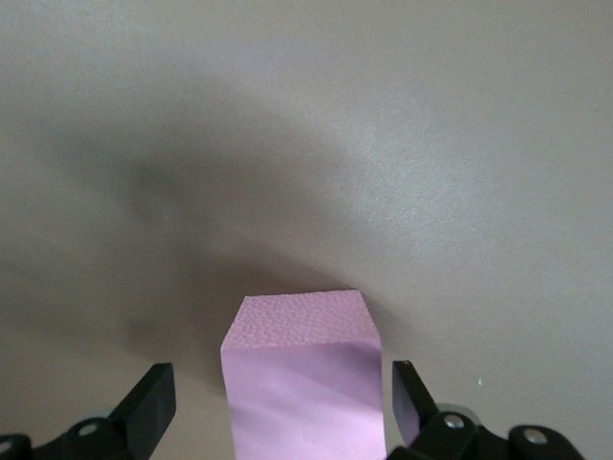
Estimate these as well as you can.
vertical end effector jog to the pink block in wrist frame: up 2.0 centimetres
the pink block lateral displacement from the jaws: right 0.8 centimetres
